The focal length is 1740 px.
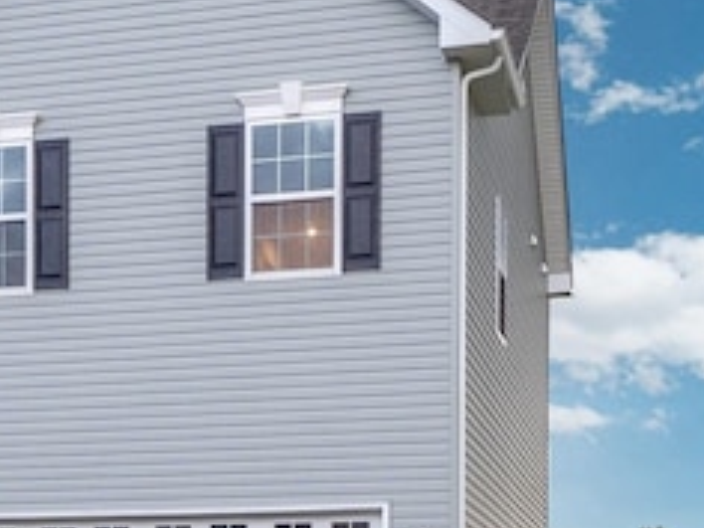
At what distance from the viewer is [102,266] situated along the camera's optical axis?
1874cm

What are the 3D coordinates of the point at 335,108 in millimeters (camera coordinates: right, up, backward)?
(-180, 1611, -18338)

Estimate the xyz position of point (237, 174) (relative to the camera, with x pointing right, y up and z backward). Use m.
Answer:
(-1.22, 0.95, -18.53)

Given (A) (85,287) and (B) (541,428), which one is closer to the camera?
(A) (85,287)

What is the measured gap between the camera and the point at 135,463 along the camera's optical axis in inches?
721

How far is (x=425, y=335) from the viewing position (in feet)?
58.6

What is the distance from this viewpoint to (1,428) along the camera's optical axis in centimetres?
1875

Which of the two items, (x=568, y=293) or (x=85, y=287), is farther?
(x=568, y=293)

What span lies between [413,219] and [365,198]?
21.5 inches

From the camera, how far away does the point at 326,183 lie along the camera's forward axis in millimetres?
18384

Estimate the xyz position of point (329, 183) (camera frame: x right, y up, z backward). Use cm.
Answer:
(-24, 84, -1837)

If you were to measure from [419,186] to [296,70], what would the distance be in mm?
1837

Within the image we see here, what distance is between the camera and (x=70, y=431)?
18.6 metres

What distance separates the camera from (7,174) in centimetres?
1914

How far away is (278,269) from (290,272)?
0.15 m

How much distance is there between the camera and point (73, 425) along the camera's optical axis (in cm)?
1858

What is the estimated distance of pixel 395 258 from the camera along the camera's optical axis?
59.2 feet

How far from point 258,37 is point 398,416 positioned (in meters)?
4.30

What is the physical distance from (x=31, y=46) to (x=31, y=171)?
142 centimetres

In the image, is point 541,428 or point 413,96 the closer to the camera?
point 413,96

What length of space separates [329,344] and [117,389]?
7.76 feet
